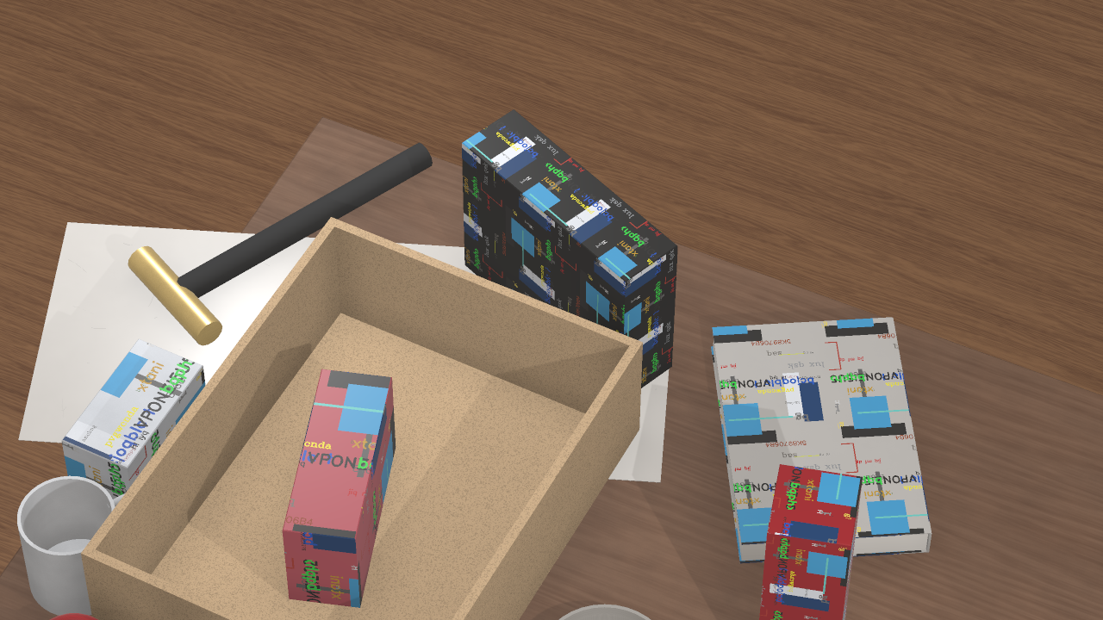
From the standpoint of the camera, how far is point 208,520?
9.419ft

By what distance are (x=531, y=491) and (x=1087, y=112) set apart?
1381mm

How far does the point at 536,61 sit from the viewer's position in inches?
161.19

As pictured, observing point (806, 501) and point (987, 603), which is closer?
point (806, 501)

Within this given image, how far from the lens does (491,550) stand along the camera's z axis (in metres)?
2.85

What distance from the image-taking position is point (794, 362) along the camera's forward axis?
295.0 cm

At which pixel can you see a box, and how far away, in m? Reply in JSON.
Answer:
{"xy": [566, 238], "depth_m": 2.870}

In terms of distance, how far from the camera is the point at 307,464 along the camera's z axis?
2.79 meters

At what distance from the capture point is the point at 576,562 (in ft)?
9.35

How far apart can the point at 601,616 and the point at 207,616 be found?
0.33 m

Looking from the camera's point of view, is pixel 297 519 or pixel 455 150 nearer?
pixel 297 519

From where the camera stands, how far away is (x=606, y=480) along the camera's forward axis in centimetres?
289.9

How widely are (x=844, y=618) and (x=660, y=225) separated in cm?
123.9

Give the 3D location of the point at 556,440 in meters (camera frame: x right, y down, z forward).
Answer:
(0.004, 0.112, 2.926)

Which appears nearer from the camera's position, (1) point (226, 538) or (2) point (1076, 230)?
(1) point (226, 538)

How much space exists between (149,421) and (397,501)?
8.66 inches

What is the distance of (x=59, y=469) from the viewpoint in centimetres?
370.3

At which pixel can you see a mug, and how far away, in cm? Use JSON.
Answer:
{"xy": [61, 539], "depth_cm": 285.2}

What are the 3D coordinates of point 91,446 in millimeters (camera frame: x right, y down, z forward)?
(-384, 114, 2840)
